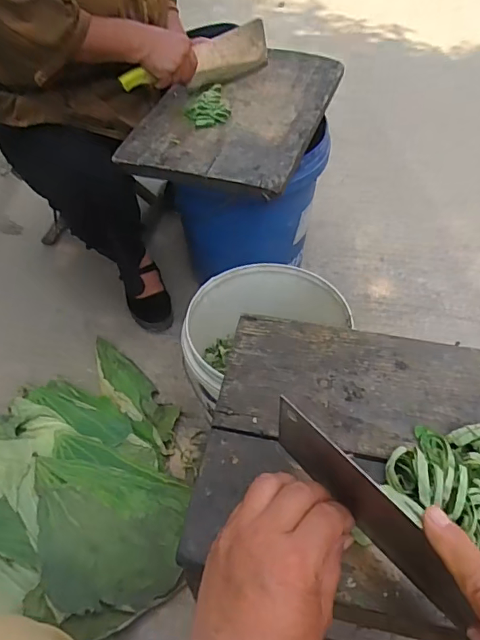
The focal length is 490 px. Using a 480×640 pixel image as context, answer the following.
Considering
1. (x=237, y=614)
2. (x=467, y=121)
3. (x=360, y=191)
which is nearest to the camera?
(x=237, y=614)

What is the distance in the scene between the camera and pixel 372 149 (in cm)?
142.4

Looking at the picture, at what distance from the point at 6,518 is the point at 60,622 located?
170mm

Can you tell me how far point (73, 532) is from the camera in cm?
72.3

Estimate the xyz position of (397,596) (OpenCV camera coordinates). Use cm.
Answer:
(11.1, 19.5, 34.3)

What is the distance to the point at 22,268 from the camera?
123.5 cm

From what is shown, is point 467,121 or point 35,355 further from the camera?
point 467,121

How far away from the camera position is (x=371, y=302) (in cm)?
116.8

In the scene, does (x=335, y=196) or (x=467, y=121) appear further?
(x=467, y=121)

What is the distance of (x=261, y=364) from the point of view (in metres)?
0.47

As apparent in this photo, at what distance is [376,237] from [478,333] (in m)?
0.37

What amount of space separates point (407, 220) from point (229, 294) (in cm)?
74.4

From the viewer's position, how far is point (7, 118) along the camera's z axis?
3.047ft

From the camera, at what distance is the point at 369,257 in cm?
126.1

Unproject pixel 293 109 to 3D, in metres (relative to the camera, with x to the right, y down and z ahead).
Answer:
(0.098, -0.390, 0.899)

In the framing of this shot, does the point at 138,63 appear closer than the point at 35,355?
Yes

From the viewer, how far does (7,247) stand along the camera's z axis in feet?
4.36

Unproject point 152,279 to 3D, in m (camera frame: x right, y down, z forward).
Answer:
(-0.200, -0.092, 1.108)

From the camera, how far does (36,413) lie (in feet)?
3.04

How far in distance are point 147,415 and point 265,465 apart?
0.59 meters

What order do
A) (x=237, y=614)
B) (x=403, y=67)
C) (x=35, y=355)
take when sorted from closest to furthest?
(x=237, y=614) < (x=35, y=355) < (x=403, y=67)

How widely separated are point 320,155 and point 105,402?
0.63 metres

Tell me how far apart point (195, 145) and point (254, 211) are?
20.0 cm
